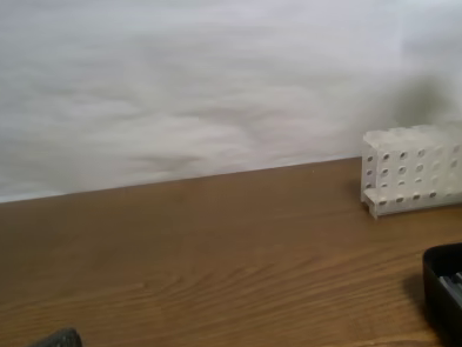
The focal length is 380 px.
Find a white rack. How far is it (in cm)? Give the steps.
Position in the image: (439, 165)
Edges: (434, 125), (445, 203)
Apparent span = √((445 − 434)² + (203 − 125)²) = 79 px
Real span ≈ 10.1 cm
Depth = focal length × real span / apparent span = 380 × 10.1 / 79 = 48.6 cm
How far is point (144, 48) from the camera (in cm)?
52.6
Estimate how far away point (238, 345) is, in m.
0.318
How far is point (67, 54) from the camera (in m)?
0.517
